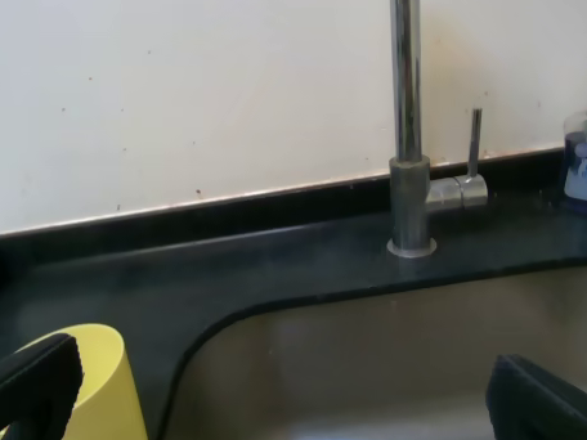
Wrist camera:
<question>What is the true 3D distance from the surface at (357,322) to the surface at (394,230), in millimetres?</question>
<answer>99 millimetres</answer>
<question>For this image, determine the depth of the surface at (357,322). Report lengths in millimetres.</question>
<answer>394 millimetres</answer>
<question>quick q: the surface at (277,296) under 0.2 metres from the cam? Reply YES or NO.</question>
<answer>NO</answer>
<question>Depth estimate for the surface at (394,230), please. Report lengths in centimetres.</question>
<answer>42.5 centimetres</answer>
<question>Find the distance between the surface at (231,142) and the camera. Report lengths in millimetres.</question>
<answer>477 millimetres</answer>
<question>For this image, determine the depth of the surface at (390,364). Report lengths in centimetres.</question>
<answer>41.3 centimetres</answer>
